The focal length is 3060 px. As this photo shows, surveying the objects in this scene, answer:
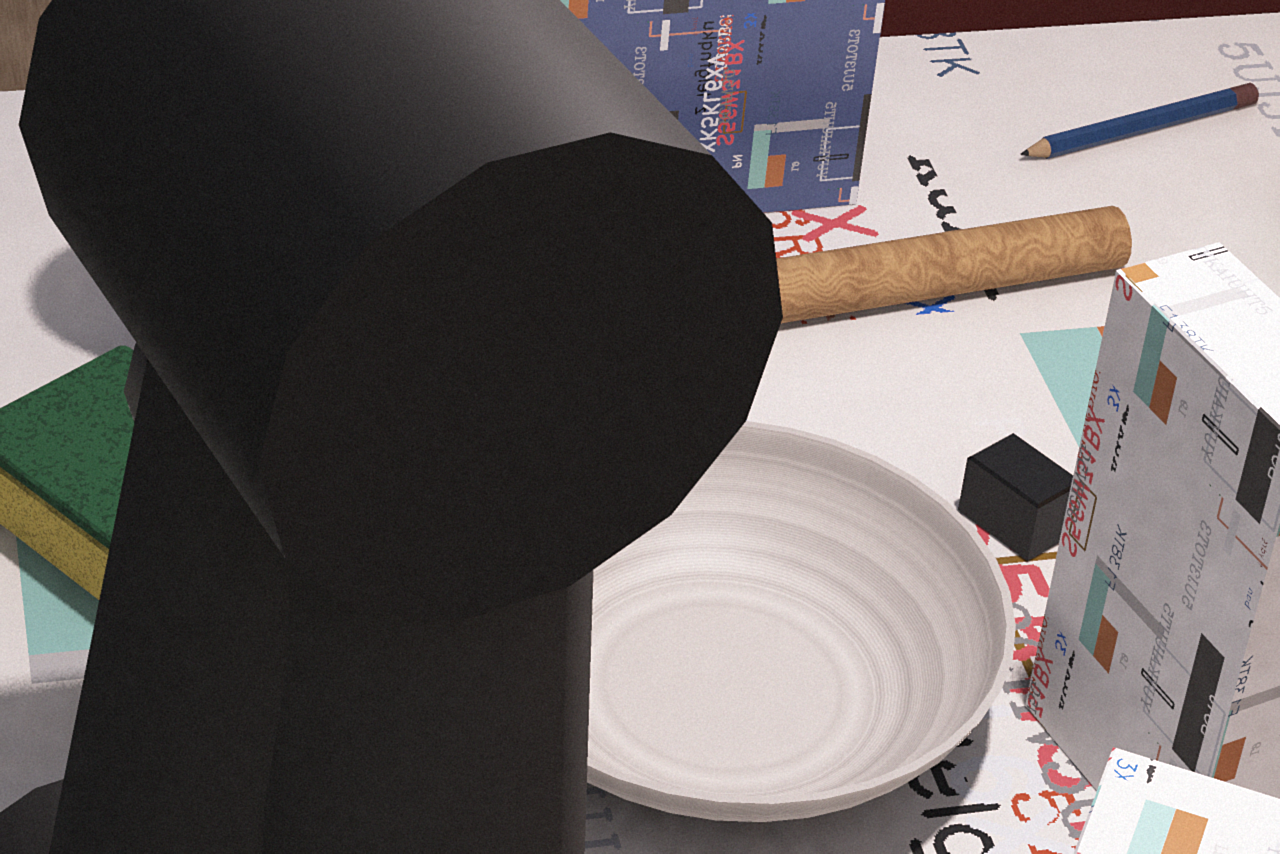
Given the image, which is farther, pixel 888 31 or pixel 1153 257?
pixel 888 31

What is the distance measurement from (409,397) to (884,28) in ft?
7.013

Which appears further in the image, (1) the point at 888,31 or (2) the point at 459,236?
(1) the point at 888,31

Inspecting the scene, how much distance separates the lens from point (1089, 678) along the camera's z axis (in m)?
0.985

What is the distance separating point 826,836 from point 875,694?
0.064 meters

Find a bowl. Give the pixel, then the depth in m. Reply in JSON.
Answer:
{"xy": [792, 636], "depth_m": 1.040}

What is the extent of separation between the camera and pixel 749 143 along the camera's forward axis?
3.989 ft

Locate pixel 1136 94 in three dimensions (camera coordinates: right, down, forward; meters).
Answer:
(0.216, -0.145, 1.331)

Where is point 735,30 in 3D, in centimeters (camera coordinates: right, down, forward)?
(3.7, -15.3, 117.9)

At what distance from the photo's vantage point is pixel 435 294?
477 millimetres

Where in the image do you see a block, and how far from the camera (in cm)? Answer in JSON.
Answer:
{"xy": [1016, 495], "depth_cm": 107.4}

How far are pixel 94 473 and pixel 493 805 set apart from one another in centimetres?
47.8

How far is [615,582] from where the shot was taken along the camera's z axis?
104.9 cm

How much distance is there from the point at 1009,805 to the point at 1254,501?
0.162 m

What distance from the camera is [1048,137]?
4.209 ft

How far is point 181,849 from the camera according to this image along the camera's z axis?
60.5cm

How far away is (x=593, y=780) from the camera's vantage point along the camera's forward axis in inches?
36.97

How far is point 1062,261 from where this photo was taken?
1.204 metres

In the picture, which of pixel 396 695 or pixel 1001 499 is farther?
pixel 1001 499
